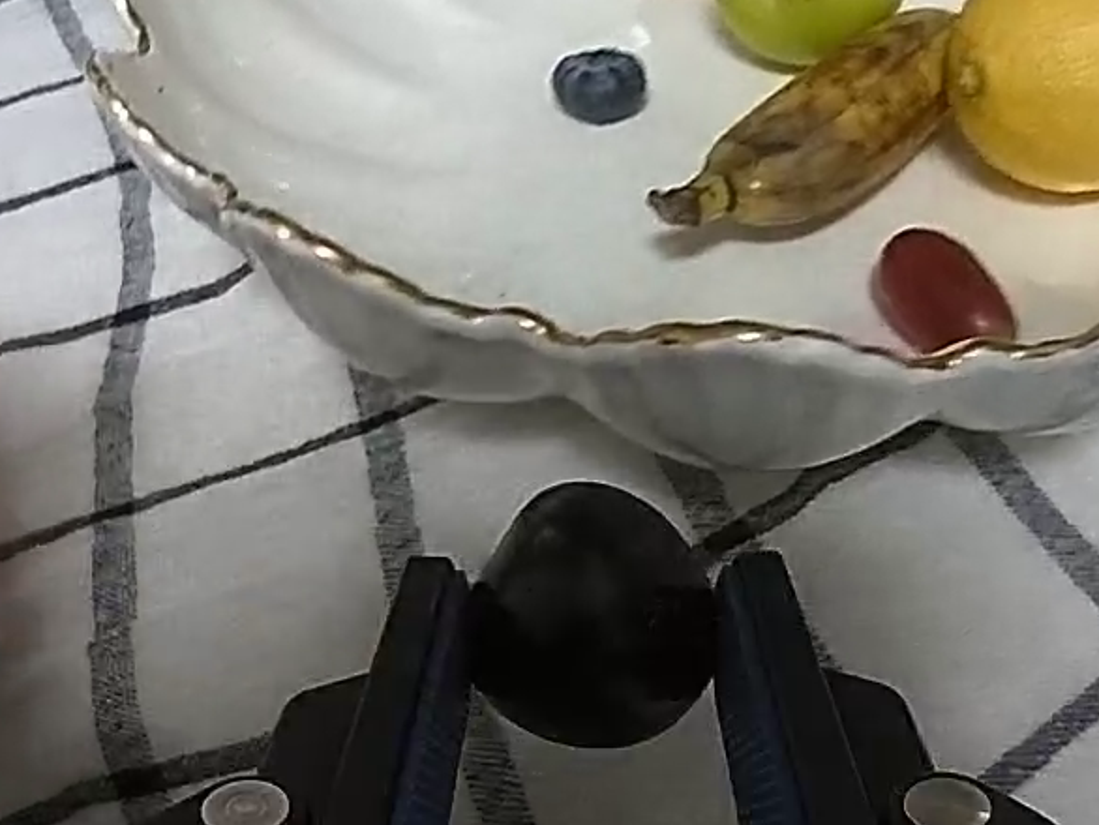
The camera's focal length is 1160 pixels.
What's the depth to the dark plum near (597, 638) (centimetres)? 11.3 centimetres
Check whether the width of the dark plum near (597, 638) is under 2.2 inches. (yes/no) yes
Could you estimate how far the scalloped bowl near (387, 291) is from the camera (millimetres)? 146 millimetres
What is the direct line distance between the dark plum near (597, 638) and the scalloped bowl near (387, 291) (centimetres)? 5.5 centimetres
